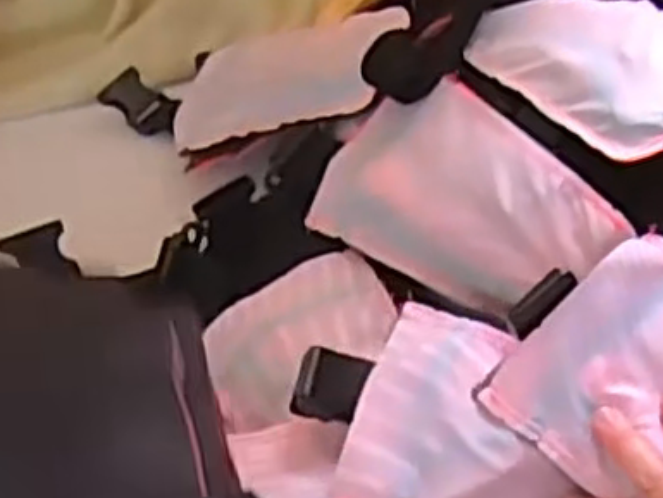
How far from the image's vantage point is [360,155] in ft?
2.482

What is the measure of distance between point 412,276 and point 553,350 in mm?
142

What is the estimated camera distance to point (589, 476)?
1.831ft

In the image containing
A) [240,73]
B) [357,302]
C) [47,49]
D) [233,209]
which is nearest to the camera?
[357,302]

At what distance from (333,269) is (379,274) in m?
0.033

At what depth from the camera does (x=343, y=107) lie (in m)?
0.823

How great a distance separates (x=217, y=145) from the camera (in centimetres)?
90.2

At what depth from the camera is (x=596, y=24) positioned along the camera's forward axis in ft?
2.303

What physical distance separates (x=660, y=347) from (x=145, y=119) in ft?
1.906

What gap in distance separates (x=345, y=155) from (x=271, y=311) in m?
0.125

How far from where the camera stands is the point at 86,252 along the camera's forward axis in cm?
83.0

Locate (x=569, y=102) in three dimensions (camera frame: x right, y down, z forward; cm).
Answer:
(14.4, -8.9, 65.8)

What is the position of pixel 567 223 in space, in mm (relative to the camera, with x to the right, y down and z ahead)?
(137, -15, 627)

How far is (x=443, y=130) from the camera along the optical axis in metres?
0.720

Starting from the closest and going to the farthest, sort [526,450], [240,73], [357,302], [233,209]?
[526,450], [357,302], [233,209], [240,73]

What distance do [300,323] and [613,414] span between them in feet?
0.748

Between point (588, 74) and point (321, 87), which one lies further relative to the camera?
point (321, 87)

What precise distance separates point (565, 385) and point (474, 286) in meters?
0.111

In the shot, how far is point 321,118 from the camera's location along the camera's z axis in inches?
32.66

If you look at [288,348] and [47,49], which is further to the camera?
[47,49]

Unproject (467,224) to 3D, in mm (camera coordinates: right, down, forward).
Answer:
(84, -15, 672)

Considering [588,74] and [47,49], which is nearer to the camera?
[588,74]

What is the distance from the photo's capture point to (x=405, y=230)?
0.706 metres
